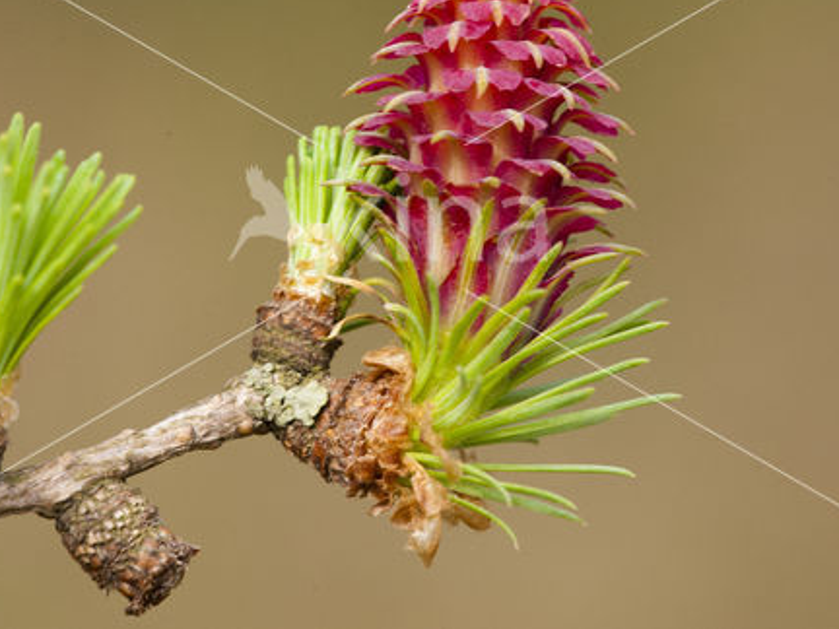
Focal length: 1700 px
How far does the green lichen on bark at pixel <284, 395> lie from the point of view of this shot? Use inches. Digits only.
4.0
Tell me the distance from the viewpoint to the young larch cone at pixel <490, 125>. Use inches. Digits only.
3.8
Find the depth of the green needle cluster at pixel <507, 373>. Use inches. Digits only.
4.0
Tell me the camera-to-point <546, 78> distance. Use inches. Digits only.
3.9
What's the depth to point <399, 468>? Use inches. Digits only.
3.9
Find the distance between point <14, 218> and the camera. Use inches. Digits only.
3.5
